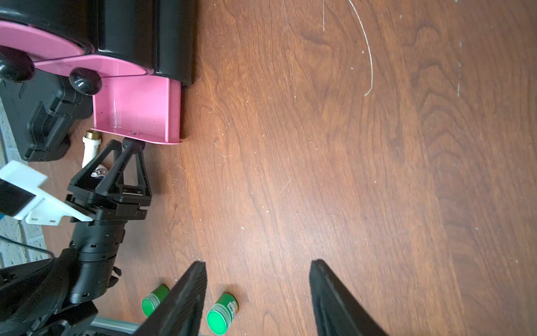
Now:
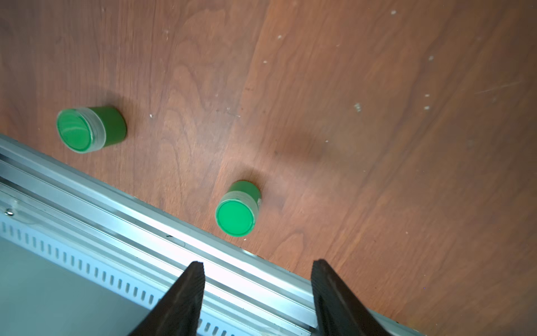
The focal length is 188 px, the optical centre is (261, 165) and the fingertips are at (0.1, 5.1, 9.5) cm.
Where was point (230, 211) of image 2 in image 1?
[211, 319]
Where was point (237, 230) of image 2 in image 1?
[219, 329]
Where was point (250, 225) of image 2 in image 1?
[225, 329]
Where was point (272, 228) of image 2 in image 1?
[253, 317]
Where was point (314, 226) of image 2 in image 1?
[270, 304]
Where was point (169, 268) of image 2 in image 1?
out of view
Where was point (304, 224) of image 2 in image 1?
[265, 305]
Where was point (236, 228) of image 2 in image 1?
[218, 329]
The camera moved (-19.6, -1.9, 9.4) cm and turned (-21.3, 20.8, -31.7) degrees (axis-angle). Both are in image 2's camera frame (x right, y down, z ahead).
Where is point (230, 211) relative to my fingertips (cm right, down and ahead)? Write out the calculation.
Same point in image 1: (211, 319)
Lens distortion: small
With the camera's turn undone = (211, 319) rotated by (21.3, -20.8, 31.7) degrees = (83, 184)
Parallax in x = 83 - 230 = -147 px
Pixels from centre = 83 - 261 = -178 px
Depth = (focal length * move right - pixels from centre * move ahead) / parallax = (188 * (-19.6) - (-178) * 9.4) / (-147) = (-3684.8 - (-1673.2)) / (-147) = -2011.6 / (-147) = 13.7 cm
Right of the camera ≈ -2.2 cm
Down from the camera ≈ 3.1 cm
From the fingertips = (right, down, depth) - fingertips = (-2.2, 3.1, 13.7) - (0.1, 5.1, 9.5) = (-2.3, -2.0, 4.2) cm
Is that point where the fingertips would close? no
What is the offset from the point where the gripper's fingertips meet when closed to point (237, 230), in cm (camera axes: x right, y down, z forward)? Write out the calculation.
Same point in image 1: (219, 329)
Lens distortion: small
With the camera's turn undone = (219, 329) rotated by (21.3, -20.8, 31.7) degrees = (89, 195)
Parallax in x = 89 - 237 = -148 px
Pixels from centre = 89 - 261 = -172 px
Depth = (focal length * move right - pixels from centre * move ahead) / parallax = (188 * (-19.6) - (-172) * 9.4) / (-148) = (-3684.8 - (-1616.8)) / (-148) = -2068 / (-148) = 14.0 cm
Right of the camera ≈ -1.7 cm
Down from the camera ≈ 4.4 cm
From the fingertips = (right, down, depth) - fingertips = (-1.7, 4.4, 14.0) - (0.1, 5.1, 9.5) = (-1.8, -0.7, 4.5) cm
Is that point where the fingertips would close? no
